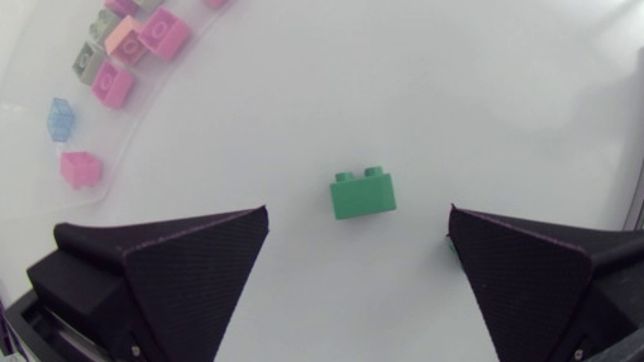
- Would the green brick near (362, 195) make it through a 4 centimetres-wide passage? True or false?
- True.
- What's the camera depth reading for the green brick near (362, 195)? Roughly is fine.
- 14 centimetres.
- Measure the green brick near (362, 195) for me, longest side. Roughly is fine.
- 3 centimetres.
